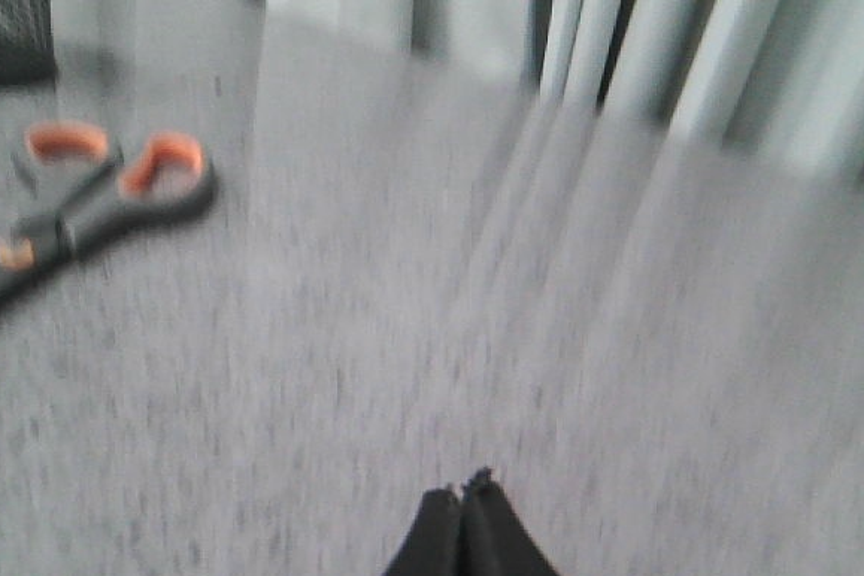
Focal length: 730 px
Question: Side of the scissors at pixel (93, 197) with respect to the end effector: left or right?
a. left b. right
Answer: a

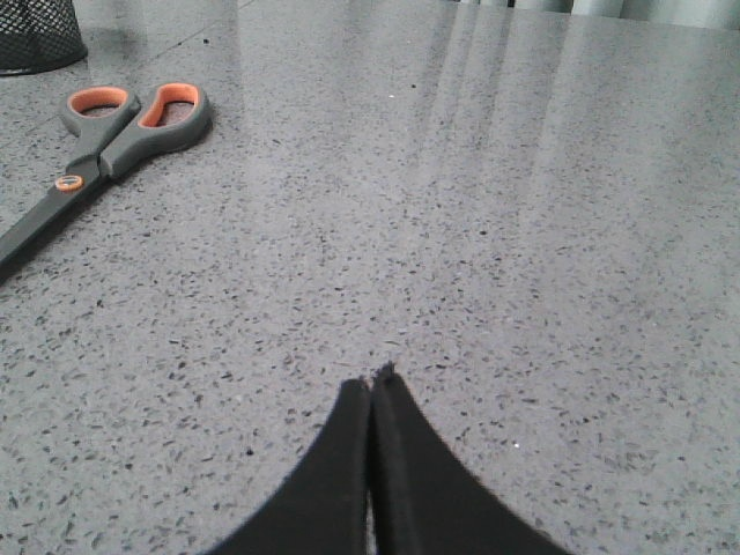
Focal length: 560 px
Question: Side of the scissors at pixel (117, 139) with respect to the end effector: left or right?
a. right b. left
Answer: b

